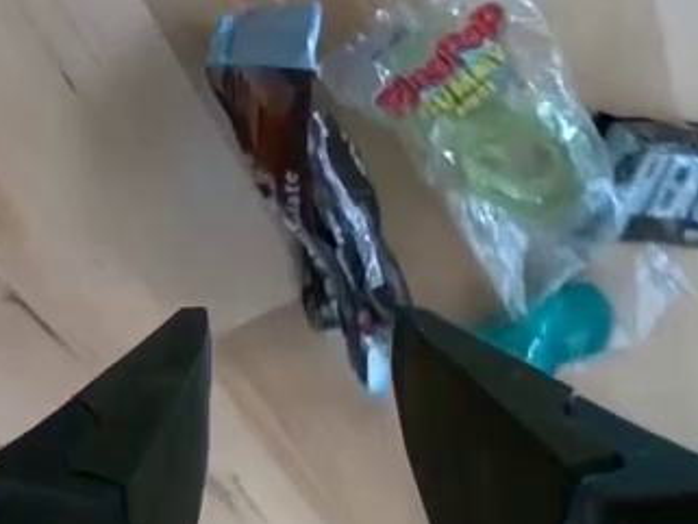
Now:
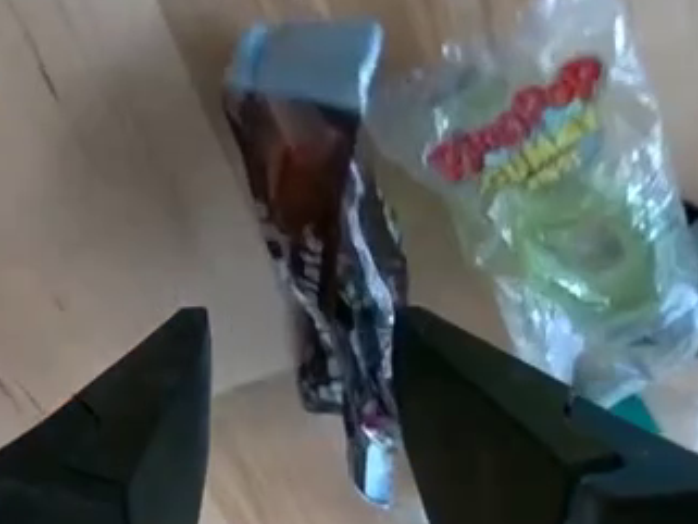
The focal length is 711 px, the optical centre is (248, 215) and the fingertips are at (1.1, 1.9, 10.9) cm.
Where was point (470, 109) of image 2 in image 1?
[404, 58]
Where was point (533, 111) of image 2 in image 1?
[454, 53]
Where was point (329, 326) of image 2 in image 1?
[319, 250]
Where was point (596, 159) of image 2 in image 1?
[509, 85]
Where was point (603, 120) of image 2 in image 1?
[510, 53]
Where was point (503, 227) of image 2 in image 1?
[443, 148]
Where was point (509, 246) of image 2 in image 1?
[453, 164]
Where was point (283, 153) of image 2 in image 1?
[259, 111]
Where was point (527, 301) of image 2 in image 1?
[474, 207]
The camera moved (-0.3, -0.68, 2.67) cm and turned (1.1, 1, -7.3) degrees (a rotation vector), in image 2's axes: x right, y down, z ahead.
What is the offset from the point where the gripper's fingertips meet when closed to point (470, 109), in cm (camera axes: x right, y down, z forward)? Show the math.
In image 1: (404, 58)
Lens distortion: small
With the camera's turn undone = (404, 58) rotated by (-1.1, -1, 7.3) degrees = (408, 93)
Disparity in x = 408 − 470 = -62 px
Pixels from centre = 408 − 248 = 160 px
Depth = (focal length × move right − pixels from centre × move ahead) / disparity = (711 × (-0.3) − 160 × 2.67) / (-62) = (-213.3 − 427.2) / (-62) = -640.5 / (-62) = 10.3 cm
Right of the camera = (x − centre x) × depth / focal length = (470 − 248) × 10.3 / 711 = 3.2 cm
Down from the camera = (y − centre y) × depth / focal length = (109 − 215) × 10.3 / 711 = -1.5 cm
From the fingertips = (right, down, depth) − fingertips = (3.2, -1.5, 10.3) − (1.1, 1.9, 10.9) = (2.1, -3.4, -0.6) cm
Between the fingers? no
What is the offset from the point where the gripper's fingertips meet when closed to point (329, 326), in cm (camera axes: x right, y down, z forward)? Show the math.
In image 1: (319, 250)
Lens distortion: small
With the camera's turn undone = (319, 250) rotated by (-1.1, -1, 7.3) degrees = (301, 272)
Disparity in y = 272 − 326 = -54 px
Pixels from centre = 272 − 215 = 57 px
Depth = (focal length × move down − pixels from centre × move ahead) / disparity = (711 × (-0.68) − 57 × 2.67) / (-54) = (-483.48 − 152.19) / (-54) = -635.67 / (-54) = 11.8 cm
Right of the camera = (x − centre x) × depth / focal length = (329 − 248) × 11.8 / 711 = 1.3 cm
Down from the camera = (y − centre y) × depth / focal length = (326 − 215) × 11.8 / 711 = 1.8 cm
From the fingertips = (right, down, depth) − fingertips = (1.3, 1.8, 11.8) − (1.1, 1.9, 10.9) = (0.2, -0.1, 0.9) cm
Between the fingers? maybe
